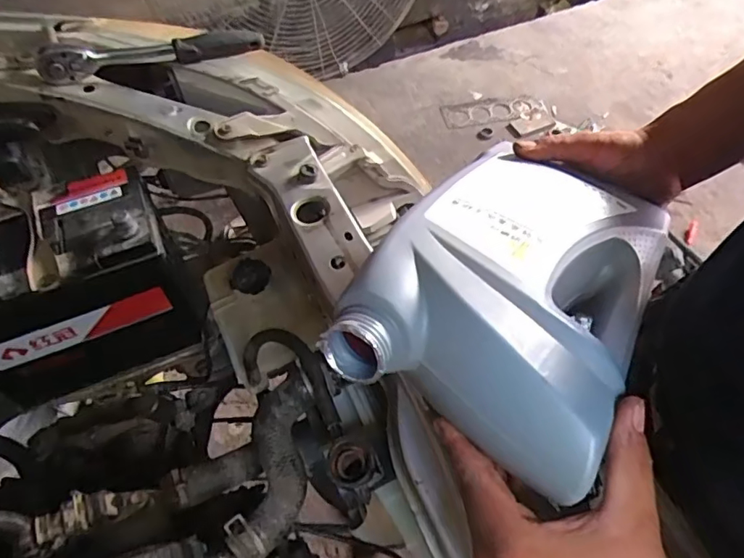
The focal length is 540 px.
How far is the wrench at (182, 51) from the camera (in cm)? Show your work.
Edges: (35, 65), (261, 48)
Physical size across the line of sight ~ 25.5 cm
Size in pixels = sqrt((261 - 35)**2 + (65 - 48)**2) = 227 px
Depth = focal length * physical size / size in pixels = 540 * 25.5 / 227 = 60.7 cm
